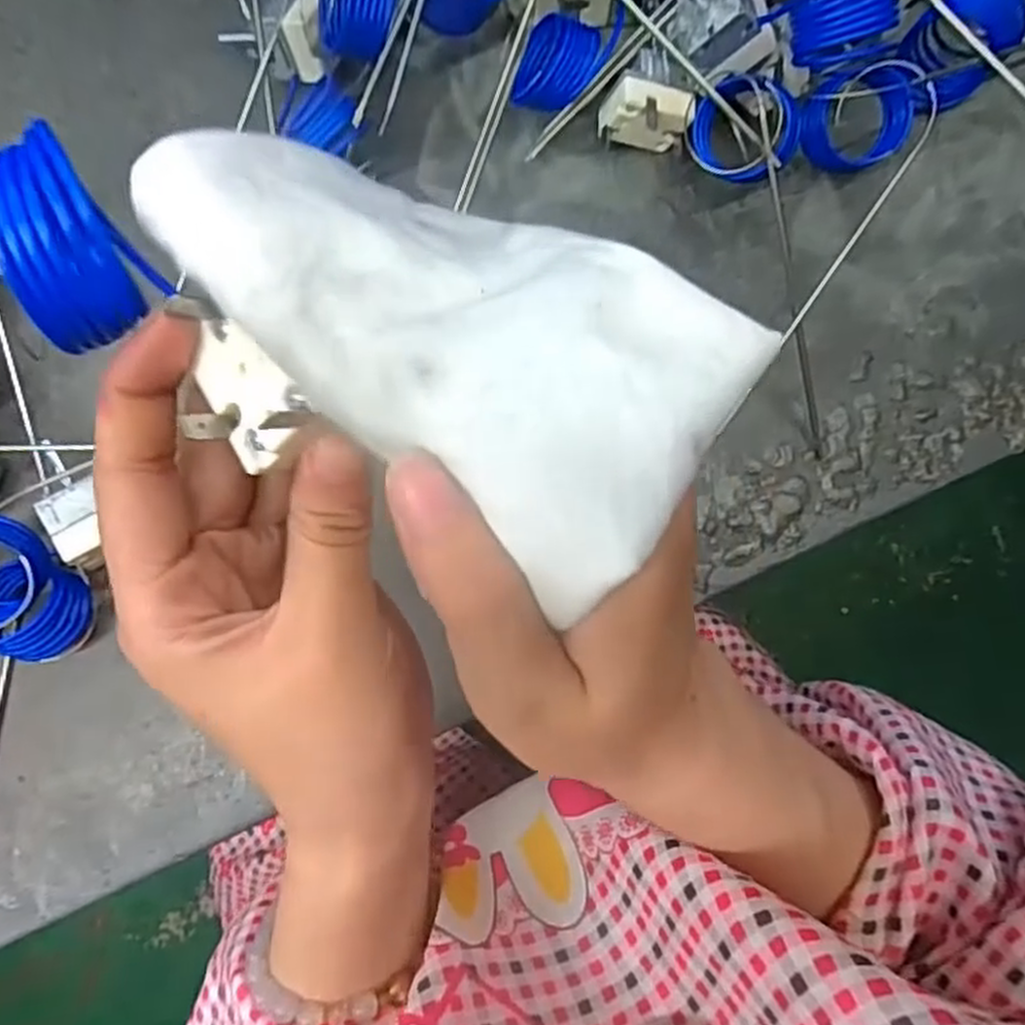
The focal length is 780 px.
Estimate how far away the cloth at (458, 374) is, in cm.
15.7
